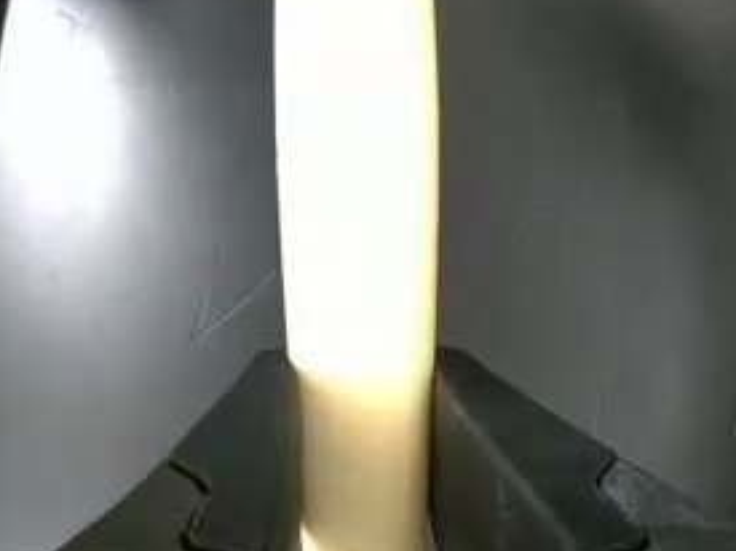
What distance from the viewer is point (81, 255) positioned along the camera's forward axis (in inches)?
11.84

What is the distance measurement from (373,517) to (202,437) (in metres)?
0.03

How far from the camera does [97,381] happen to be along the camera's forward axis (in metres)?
0.27

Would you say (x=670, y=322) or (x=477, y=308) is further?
(x=477, y=308)

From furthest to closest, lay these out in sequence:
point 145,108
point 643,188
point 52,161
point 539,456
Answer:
1. point 52,161
2. point 145,108
3. point 643,188
4. point 539,456

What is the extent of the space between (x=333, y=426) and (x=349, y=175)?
0.096ft

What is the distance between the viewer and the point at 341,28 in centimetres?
10.1

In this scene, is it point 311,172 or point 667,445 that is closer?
point 311,172

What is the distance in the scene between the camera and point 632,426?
16.3cm

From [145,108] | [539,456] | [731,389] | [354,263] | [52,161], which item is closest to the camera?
[539,456]

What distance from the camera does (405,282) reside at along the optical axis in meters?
0.10

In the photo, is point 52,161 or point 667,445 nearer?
point 667,445

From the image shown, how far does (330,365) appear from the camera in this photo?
101 millimetres

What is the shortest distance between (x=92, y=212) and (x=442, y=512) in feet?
0.77

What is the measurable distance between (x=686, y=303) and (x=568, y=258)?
2.6cm

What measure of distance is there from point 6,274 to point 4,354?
0.04m

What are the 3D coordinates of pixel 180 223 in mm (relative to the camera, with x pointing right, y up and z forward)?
(-59, 16, 268)

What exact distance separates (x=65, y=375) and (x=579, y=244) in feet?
0.60

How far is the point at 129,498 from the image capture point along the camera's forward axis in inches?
2.65

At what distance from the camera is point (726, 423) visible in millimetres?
153

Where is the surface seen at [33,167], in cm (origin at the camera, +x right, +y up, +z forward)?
(-13.7, 4.4, 34.2)

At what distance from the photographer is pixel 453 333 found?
19.3 cm

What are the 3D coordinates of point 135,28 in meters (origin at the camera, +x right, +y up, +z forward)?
(-0.089, 0.094, 0.319)
